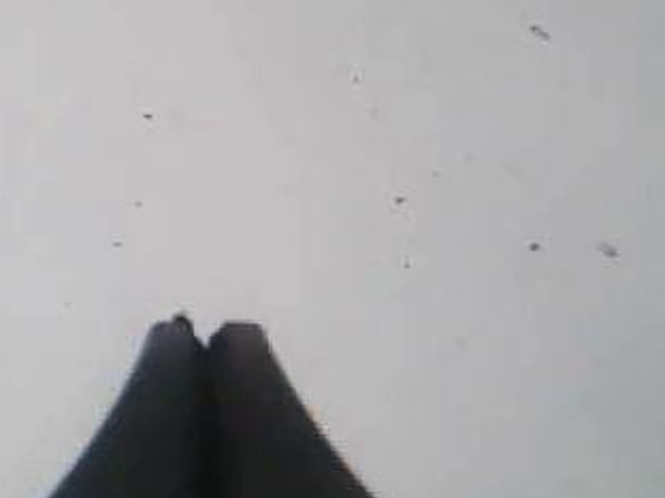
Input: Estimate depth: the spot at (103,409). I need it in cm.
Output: 28.3
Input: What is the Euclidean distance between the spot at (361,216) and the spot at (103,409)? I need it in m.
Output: 0.086
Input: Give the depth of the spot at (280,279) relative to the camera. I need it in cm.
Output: 28.3
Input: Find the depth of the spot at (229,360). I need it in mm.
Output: 106
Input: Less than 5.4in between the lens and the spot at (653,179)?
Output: Nope.
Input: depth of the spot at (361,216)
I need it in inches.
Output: 11.2
